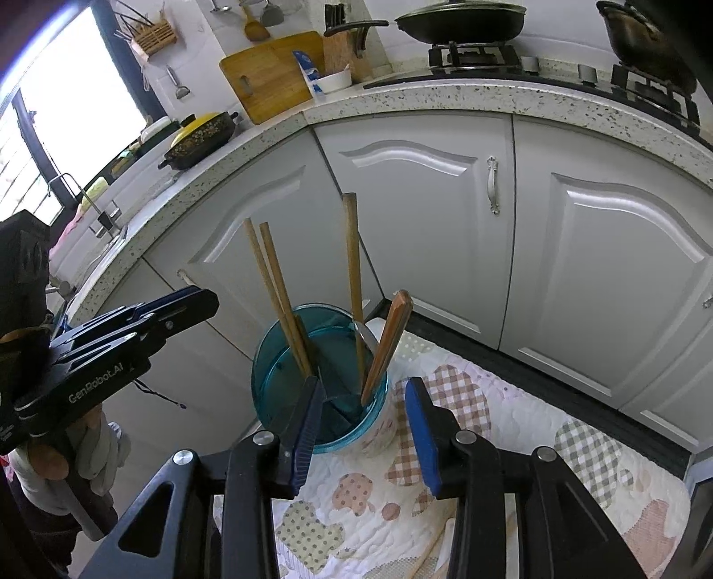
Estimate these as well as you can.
what is distance of pixel x=462, y=384 to the camera
Use a full sentence. The distance between the lens and pixel x=462, y=384 is 29.4cm.
From this vantage point, how far off is pixel x=533, y=292? Use a full sentence. The distance between the lens and pixel x=533, y=292 is 49.4cm.
Camera-to-pixel x=344, y=372 range? Use a full sentence. Looking through the camera, pixel x=344, y=372 is about 26.1cm away.
Tell which is farther away: pixel x=156, y=320 or pixel x=576, y=300. Use a full sentence. Comparing how far pixel x=156, y=320 and pixel x=576, y=300 are from the camera, the farther is pixel x=576, y=300.
Which one is more distant from the lens: pixel x=441, y=135 or pixel x=470, y=221? Use a full sentence. Of pixel x=441, y=135 and pixel x=470, y=221, the one with the larger depth is pixel x=470, y=221.
How much distance lies between pixel x=576, y=300 and pixel x=462, y=384, point to point? Use a full sentence. The distance from pixel x=576, y=300 to pixel x=462, y=384 is 34.7cm.
